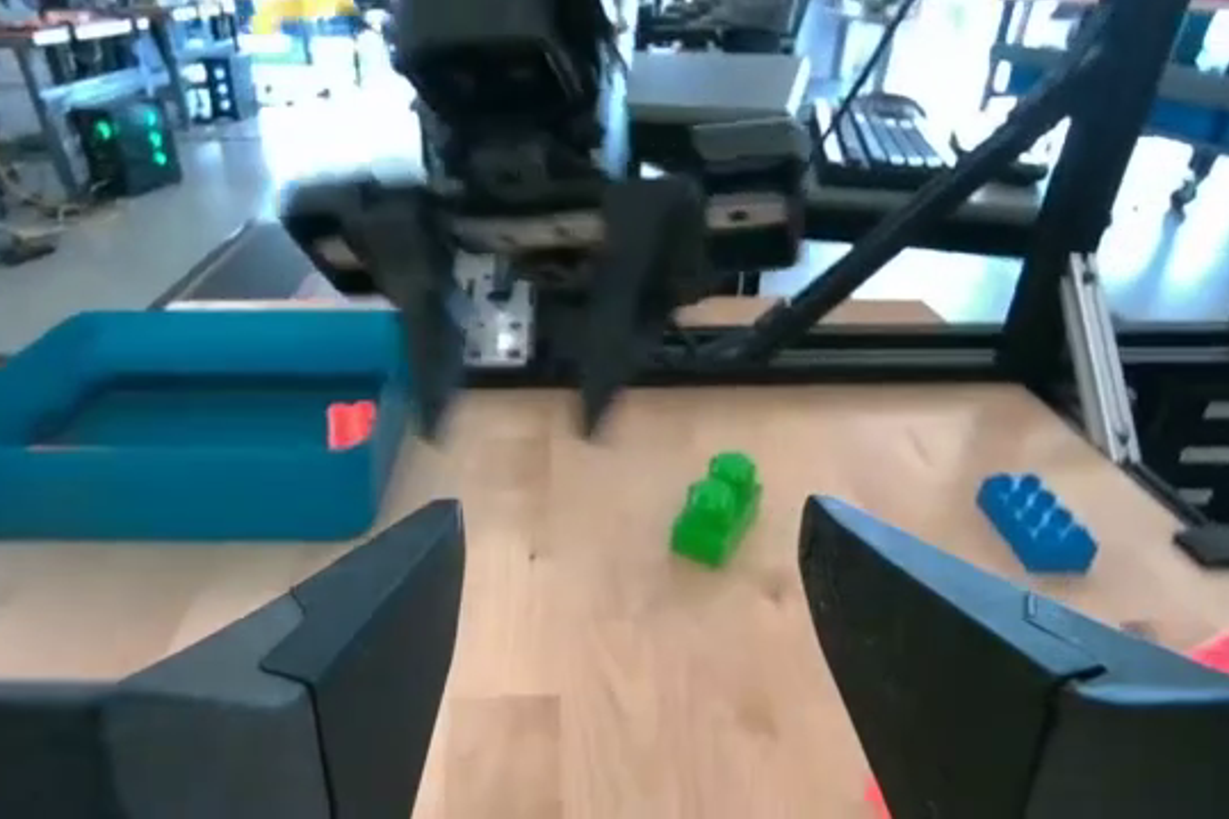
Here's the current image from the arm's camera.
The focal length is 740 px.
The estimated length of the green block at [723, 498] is 6.7 centimeters.
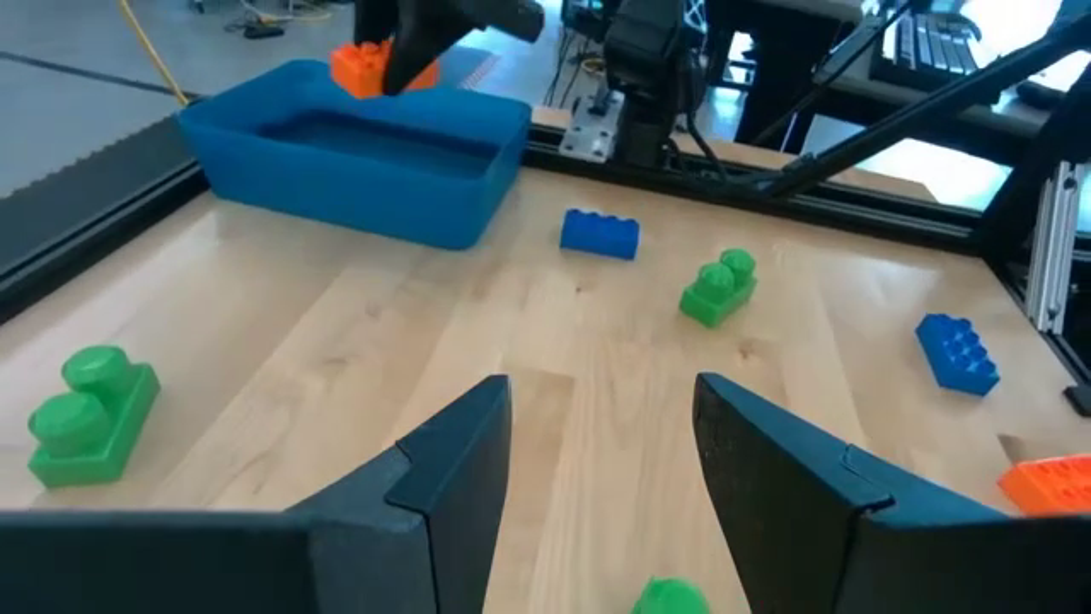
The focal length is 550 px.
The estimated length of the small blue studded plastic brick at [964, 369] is 6.8 centimeters.
